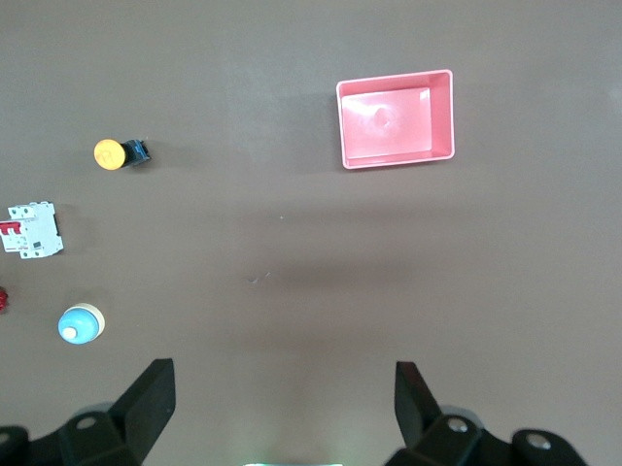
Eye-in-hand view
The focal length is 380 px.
How far apart are the jaw tips and the yellow button (inches)? Round it.
17
